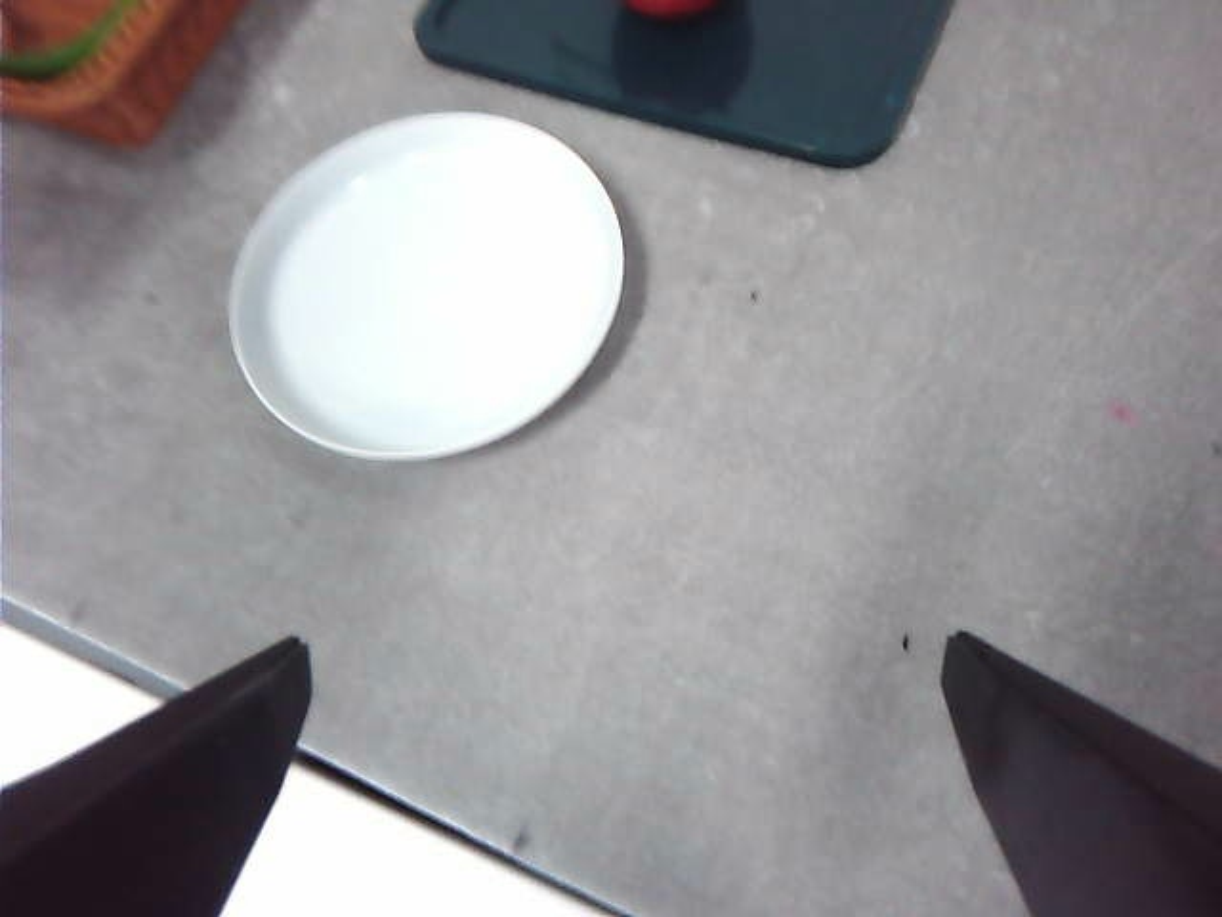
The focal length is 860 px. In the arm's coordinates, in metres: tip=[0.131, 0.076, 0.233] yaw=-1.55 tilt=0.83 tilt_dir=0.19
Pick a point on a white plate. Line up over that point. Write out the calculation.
White plate: at (426, 291)
Going straight down, the gripper lands at: (728, 789)
Gap right in the picture ≈ -0.133 m
Gap up in the picture ≈ 0.224 m
Picture right, in the arm's axes = (cos(yaw), sin(yaw)) = (cos(-1.55), sin(-1.55)) = (0.021, -1.000)
Picture up, in the arm's axes = (-sin(yaw), cos(yaw)) = (1.000, 0.021)
Move = gap right × picture right + gap up × picture up = -0.133 × (0.021, -1.000) + 0.224 × (1.000, 0.021) = (0.221, 0.138) m
New position = tip + move = (0.131, 0.076) + (0.221, 0.138) = (0.352, 0.214) m
Length of the move = √(0.221² + 0.138²) = 0.261 m
Lined up already (within 0.02 m)? 0.261 ≥ 0.02, so no
